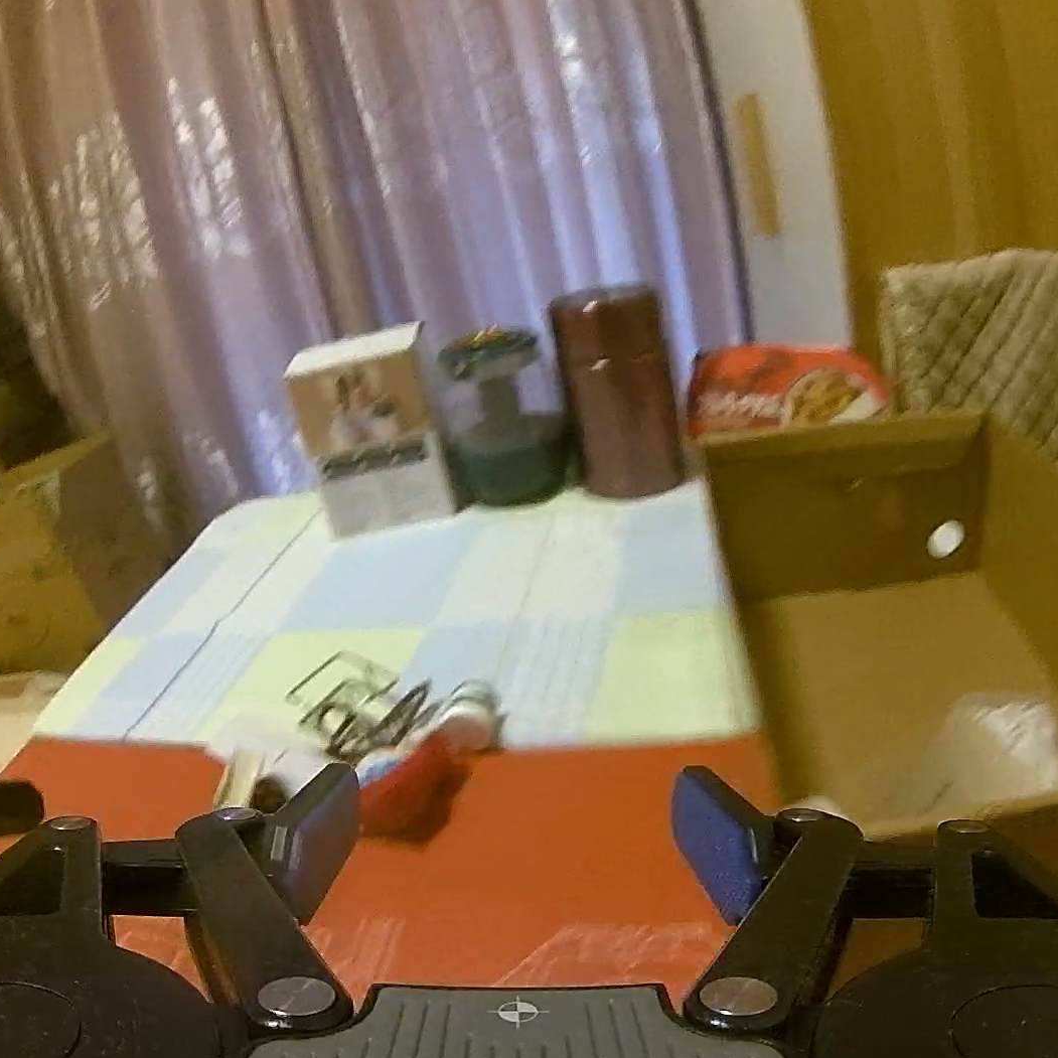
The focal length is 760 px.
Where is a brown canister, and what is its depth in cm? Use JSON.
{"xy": [610, 331], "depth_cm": 64.0}
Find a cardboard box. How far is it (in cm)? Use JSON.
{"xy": [868, 631], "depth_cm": 46.5}
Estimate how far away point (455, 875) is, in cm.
37.7
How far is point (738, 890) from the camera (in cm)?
9.6
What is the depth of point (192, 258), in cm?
153.9
